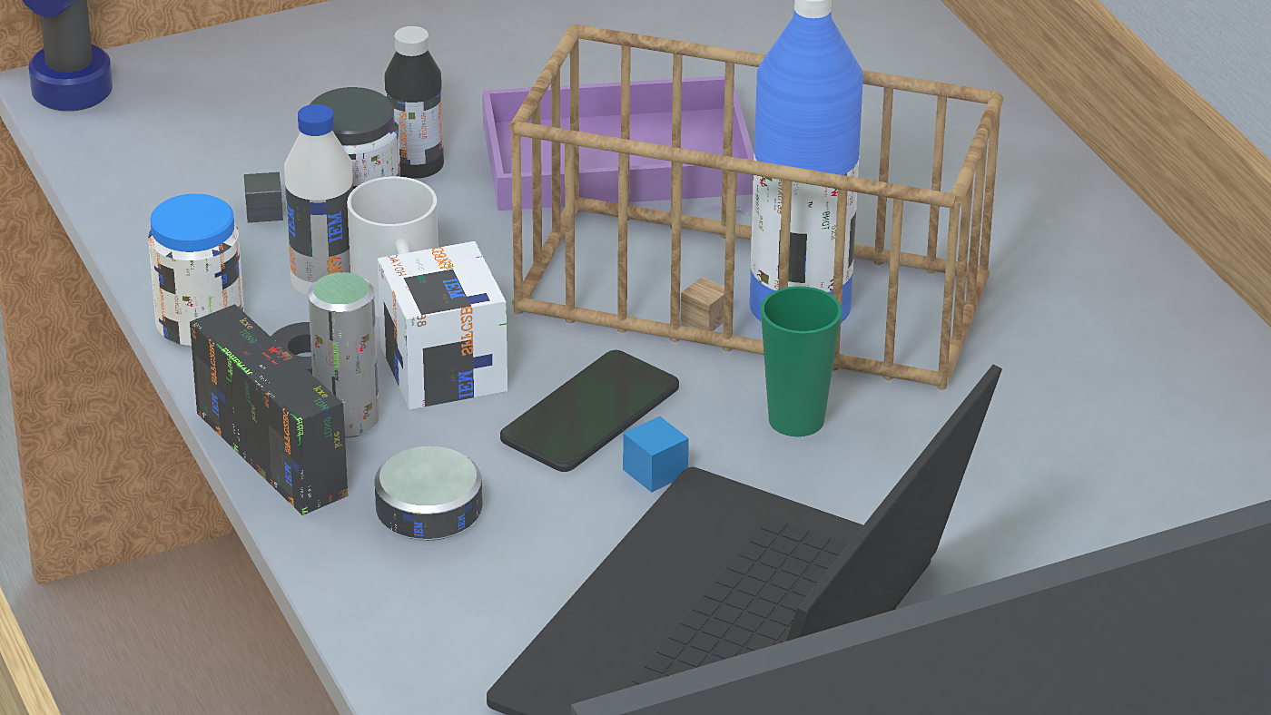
i need the depth for the can located at (346,347)

2.87 meters.

What's the spatial distance between the spot at (865,56) and the cup located at (799,357)?

0.62 meters.

what depth is the spot at (921,45) at

3.44 meters.

Estimate the distance that separates the block located at (703,305) and the can located at (346,347).

0.34 meters.

The cup located at (799,357) — depth?

2.88 meters.

